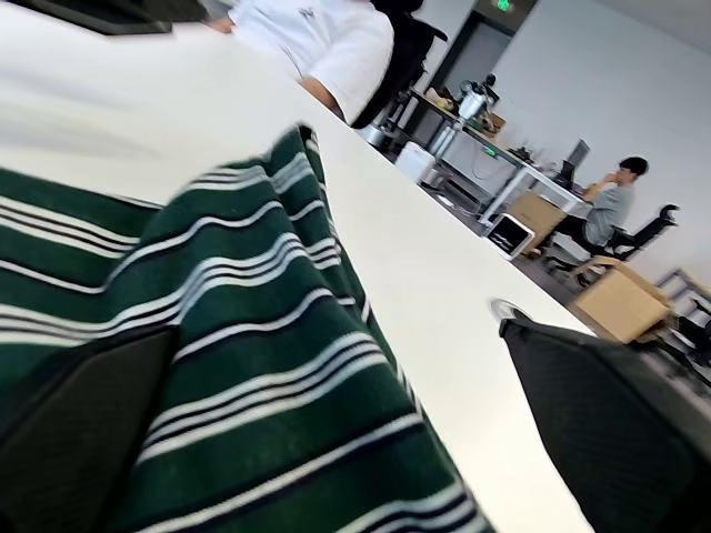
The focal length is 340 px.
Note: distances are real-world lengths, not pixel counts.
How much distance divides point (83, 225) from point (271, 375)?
0.320 ft

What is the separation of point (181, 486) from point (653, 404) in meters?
0.09

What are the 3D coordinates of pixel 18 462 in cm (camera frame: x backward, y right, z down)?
(-4.7, -4.8, 2.5)

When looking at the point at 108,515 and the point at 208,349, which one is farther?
the point at 208,349

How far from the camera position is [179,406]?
8.9cm

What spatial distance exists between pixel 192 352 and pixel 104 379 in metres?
0.03

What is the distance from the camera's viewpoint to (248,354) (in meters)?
0.10

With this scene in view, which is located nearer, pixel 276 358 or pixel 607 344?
pixel 607 344

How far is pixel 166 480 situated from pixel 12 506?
0.100ft

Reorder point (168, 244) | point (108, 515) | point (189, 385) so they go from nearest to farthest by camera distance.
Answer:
point (108, 515) < point (189, 385) < point (168, 244)

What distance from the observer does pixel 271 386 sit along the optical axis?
99mm

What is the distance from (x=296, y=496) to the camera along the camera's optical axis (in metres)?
0.09

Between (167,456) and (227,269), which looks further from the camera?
(227,269)

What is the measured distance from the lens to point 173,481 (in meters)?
0.07

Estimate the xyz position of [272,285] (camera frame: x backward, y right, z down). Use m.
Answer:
(-0.125, -0.029, -0.002)

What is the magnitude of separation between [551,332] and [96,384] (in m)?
0.10

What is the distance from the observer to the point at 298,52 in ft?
2.86

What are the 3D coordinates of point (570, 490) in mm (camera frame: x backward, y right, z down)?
(-71, 46, 42)

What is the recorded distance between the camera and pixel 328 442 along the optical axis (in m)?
0.09

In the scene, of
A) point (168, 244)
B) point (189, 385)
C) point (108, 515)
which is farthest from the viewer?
point (168, 244)

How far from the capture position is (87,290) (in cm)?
11.2

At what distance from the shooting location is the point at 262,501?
8.3 cm
